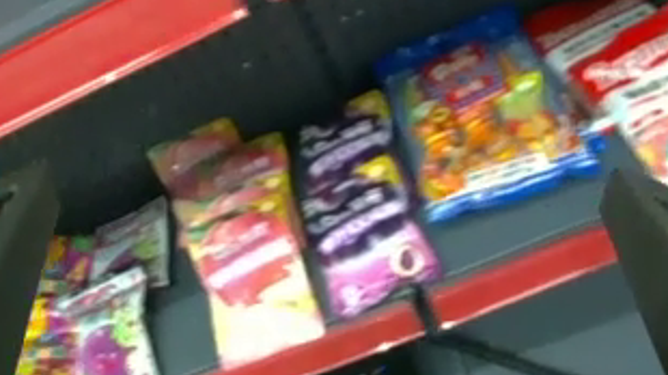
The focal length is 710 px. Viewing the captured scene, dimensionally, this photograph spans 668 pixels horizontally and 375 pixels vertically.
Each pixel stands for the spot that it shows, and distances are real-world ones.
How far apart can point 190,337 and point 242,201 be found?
15.4 centimetres

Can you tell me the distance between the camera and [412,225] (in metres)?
0.704

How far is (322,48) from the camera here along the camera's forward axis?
0.801 meters

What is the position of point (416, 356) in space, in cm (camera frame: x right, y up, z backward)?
(11.9, -24.8, -104.3)

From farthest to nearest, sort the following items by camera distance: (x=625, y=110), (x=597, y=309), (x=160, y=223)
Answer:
1. (x=597, y=309)
2. (x=160, y=223)
3. (x=625, y=110)

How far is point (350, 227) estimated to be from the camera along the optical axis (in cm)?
72.6

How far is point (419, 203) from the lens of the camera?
0.726m

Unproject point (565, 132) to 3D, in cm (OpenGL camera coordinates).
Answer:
(21.6, 5.0, -69.1)

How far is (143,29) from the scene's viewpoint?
381 mm

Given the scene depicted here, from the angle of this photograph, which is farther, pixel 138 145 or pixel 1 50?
pixel 138 145

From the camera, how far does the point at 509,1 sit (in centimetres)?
81.7

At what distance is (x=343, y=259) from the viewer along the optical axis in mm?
708

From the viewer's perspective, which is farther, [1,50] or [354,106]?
[354,106]

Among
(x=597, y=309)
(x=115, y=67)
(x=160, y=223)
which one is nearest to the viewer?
(x=115, y=67)

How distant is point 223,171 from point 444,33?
0.293 metres

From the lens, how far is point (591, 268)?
67.4cm

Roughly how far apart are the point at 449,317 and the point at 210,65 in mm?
370

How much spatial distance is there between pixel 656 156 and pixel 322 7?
0.356m

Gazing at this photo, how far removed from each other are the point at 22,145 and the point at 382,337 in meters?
0.464

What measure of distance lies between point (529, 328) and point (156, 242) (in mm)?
540

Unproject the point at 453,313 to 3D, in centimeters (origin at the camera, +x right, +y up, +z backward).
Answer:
(11.2, -12.1, -68.1)

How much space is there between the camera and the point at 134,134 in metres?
0.828
